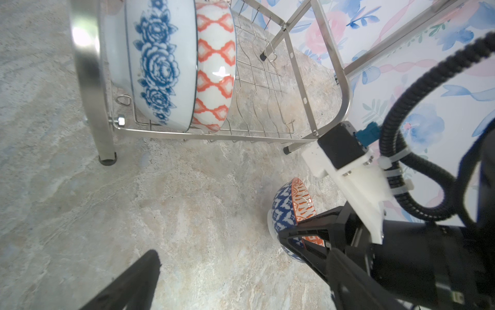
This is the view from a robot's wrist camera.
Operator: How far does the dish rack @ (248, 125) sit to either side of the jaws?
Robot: 13mm to the right
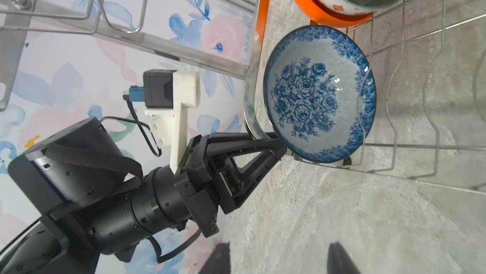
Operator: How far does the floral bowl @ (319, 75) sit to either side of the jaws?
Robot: 46mm to the right
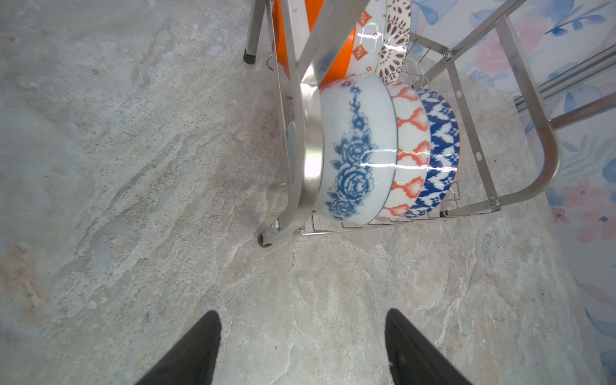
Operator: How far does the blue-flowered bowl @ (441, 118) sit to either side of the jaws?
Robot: 107mm to the right
